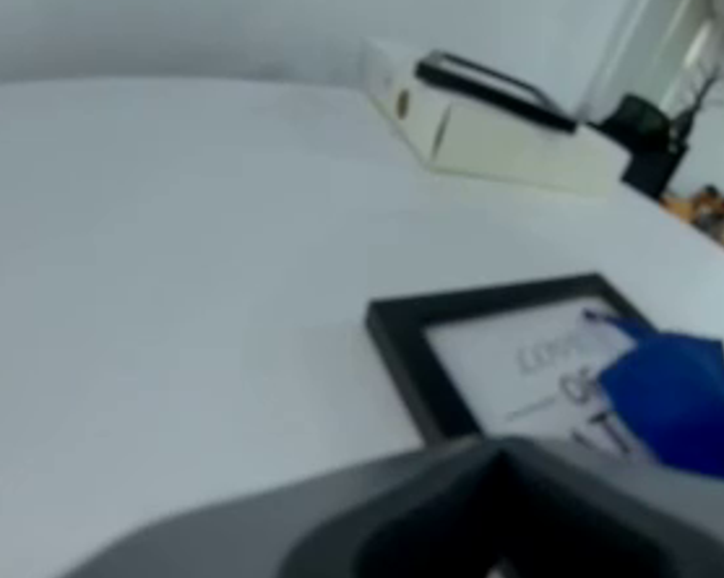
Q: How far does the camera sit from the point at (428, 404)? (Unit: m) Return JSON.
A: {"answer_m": 0.125}
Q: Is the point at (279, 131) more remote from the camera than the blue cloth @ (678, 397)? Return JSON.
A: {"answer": true}
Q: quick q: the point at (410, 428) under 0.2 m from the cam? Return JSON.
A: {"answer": true}
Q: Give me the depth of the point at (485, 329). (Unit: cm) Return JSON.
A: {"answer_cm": 16.3}
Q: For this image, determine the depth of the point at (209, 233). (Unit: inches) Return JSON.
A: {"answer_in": 7.7}
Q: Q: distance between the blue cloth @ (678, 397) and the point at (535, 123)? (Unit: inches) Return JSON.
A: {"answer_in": 10.5}
